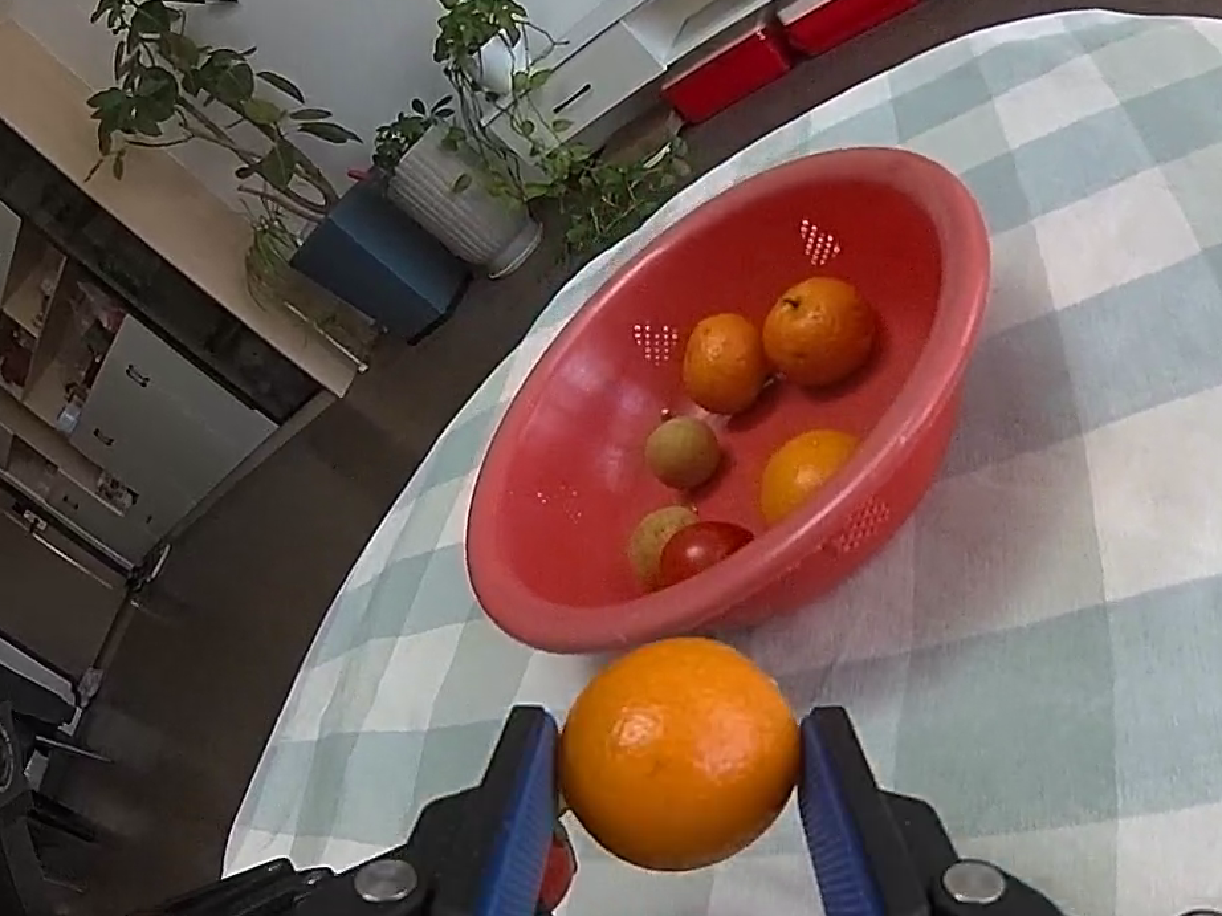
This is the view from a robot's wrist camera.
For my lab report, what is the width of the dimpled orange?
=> 0.035 meters.
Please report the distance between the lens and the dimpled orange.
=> 0.109 meters.
